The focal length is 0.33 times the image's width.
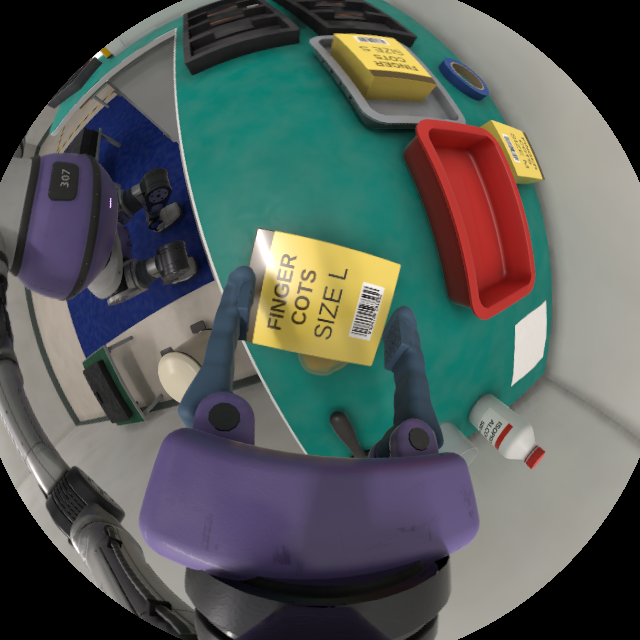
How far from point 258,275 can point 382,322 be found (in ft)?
0.384

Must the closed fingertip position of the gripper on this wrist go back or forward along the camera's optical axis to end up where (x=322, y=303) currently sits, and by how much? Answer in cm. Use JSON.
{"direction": "forward", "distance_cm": 4.3}

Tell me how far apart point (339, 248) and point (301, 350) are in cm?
9.5

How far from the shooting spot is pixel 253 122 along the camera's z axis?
168 mm

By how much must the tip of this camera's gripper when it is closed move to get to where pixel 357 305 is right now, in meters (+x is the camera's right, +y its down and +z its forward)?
(0.030, -0.002, 0.046)

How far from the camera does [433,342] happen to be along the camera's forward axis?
253mm

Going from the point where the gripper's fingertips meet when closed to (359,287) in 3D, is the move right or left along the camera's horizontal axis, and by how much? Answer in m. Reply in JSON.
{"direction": "right", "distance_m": 0.031}

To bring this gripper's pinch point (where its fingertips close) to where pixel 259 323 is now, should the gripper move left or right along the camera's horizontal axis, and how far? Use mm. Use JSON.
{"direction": "left", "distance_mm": 56}

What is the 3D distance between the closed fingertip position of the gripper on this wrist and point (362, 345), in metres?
0.074

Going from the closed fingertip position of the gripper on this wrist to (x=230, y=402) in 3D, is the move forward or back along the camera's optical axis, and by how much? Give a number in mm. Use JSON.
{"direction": "back", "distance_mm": 80}

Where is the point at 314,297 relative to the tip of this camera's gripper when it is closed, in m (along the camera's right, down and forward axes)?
(-0.008, -0.009, 0.041)

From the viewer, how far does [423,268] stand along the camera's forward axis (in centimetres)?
22.9

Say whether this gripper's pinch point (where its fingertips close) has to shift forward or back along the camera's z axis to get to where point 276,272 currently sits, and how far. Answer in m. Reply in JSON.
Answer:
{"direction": "forward", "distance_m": 0.033}

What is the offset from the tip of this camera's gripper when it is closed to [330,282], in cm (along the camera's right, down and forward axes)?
(0.6, -2.1, 3.9)

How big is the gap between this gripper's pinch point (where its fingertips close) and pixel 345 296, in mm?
48

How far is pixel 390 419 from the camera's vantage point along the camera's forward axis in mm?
277

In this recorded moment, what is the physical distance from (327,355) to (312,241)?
0.332 ft

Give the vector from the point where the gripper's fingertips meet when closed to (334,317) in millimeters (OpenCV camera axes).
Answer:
(10, 8, 46)

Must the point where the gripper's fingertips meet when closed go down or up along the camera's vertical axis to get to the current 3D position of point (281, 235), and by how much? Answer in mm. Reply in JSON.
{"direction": "up", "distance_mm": 60}

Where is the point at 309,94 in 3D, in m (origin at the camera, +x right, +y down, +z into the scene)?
(-0.014, -0.298, 0.161)
